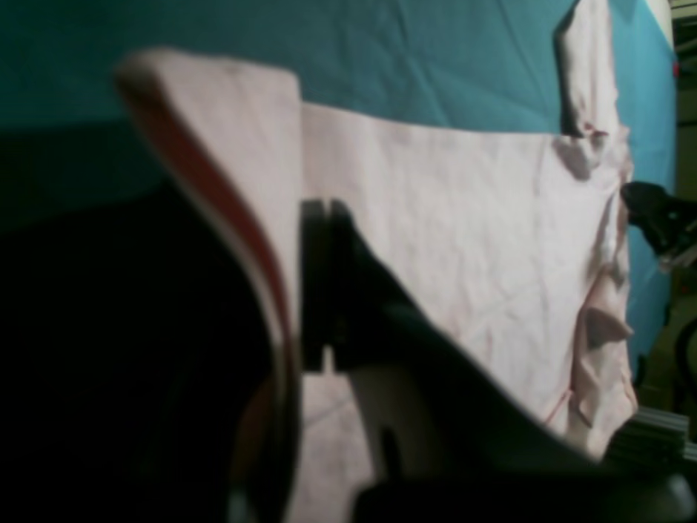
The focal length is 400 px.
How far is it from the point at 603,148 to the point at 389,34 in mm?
381

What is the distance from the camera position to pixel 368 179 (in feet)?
0.605

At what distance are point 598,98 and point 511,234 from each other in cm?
27.2

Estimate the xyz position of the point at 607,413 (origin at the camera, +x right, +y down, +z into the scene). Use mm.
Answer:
(308, 183, 510)

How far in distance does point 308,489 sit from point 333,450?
0.018 meters

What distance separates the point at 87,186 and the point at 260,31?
0.082m

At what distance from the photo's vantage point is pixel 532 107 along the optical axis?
325 millimetres

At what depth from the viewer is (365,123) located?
182mm

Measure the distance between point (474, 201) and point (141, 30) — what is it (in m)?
0.206

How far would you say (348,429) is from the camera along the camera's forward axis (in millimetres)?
179

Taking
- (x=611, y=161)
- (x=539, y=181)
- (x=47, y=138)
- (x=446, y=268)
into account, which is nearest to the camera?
(x=47, y=138)

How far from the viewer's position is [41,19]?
0.091 metres

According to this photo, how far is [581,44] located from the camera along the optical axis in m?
0.414

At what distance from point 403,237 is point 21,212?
6.21 inches

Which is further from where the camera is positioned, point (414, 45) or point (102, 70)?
point (414, 45)

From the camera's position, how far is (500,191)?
0.289 m

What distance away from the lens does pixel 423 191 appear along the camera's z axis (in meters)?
0.218

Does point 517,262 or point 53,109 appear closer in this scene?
point 53,109

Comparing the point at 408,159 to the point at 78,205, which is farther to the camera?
the point at 408,159

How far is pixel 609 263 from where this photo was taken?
1.669 feet

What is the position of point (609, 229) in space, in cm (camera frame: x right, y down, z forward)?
(30.6, -3.7, 50.7)

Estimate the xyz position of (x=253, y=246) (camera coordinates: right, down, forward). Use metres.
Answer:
(-0.023, -0.003, 0.094)

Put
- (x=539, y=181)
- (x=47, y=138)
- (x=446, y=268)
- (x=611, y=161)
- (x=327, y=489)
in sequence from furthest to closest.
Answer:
(x=611, y=161), (x=539, y=181), (x=446, y=268), (x=327, y=489), (x=47, y=138)
